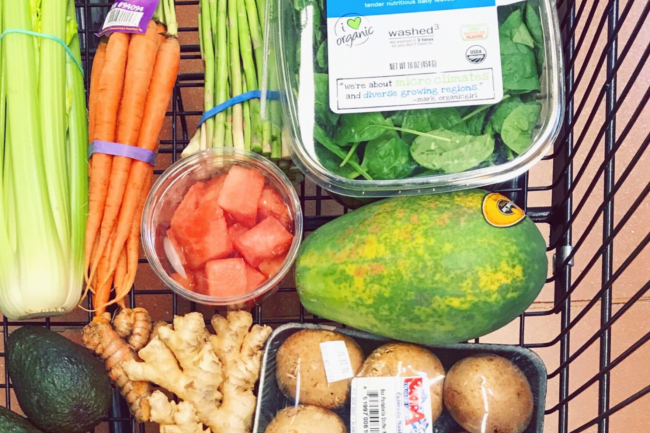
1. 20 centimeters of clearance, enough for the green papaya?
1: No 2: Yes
2: Yes
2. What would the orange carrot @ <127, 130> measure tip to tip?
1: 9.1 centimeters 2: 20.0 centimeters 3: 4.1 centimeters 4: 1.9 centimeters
2: 20.0 centimeters
